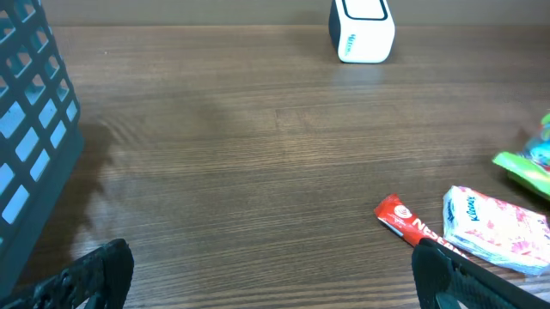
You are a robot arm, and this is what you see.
<question>Is the distance from the camera to the spot at pixel (370, 48) greater than the distance to the spot at pixel (471, 286)?
A. No B. Yes</question>
<answer>B</answer>
<question>Determine whether the spot at pixel (347, 68) or the spot at pixel (110, 99) is closer to the camera.
A. the spot at pixel (110, 99) B. the spot at pixel (347, 68)</question>
<answer>A</answer>
<question>camera to the spot at pixel (406, 134) distance pls
A. 0.71m B. 0.35m</question>
<answer>B</answer>
<question>In this picture, how far from the camera is the spot at pixel (124, 224)?
A. 0.24m B. 0.16m C. 0.10m D. 0.38m</question>
<answer>A</answer>
<question>For this image, determine the depth of the spot at pixel (61, 114).
A. 0.25m B. 0.11m C. 0.17m D. 0.08m</question>
<answer>A</answer>
<question>how far is it the spot at pixel (124, 224) to the spot at pixel (61, 114)
A. 0.11m B. 0.01m C. 0.03m D. 0.06m</question>
<answer>A</answer>
